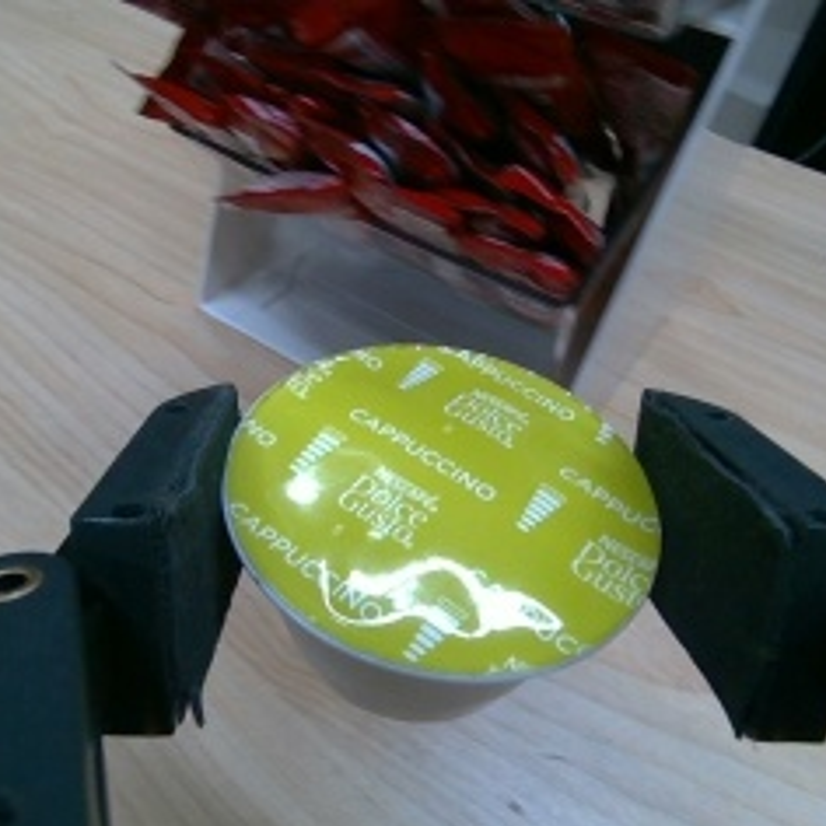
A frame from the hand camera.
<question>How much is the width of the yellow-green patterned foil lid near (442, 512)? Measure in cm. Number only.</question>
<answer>5.0</answer>
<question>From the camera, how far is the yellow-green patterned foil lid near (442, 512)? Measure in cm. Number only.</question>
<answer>8.4</answer>
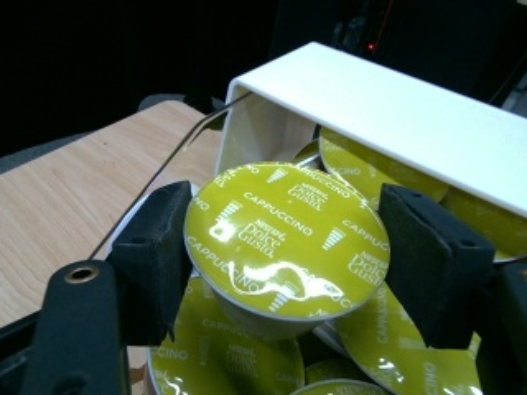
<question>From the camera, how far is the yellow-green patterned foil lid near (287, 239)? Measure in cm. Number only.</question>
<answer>8.3</answer>
